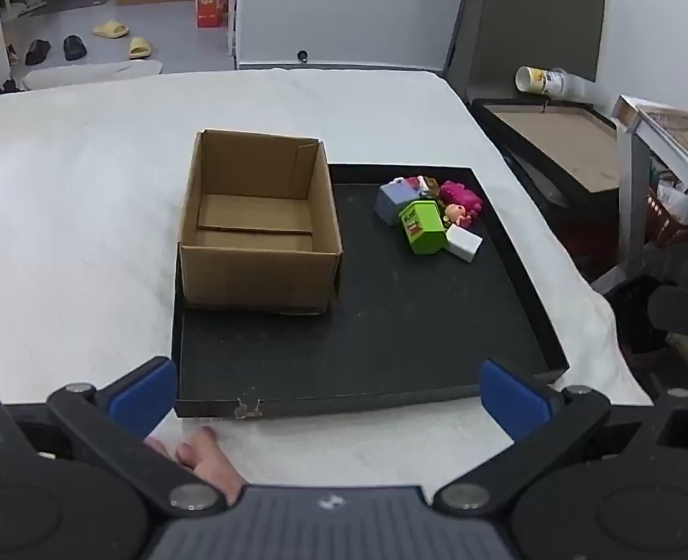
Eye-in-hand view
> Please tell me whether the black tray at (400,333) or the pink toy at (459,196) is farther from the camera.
pink toy
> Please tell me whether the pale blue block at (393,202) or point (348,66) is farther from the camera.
point (348,66)
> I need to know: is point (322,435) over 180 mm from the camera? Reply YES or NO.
YES
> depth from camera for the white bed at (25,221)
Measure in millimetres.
547
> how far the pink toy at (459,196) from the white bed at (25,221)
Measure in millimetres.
630
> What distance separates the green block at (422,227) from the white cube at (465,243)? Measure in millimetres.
71
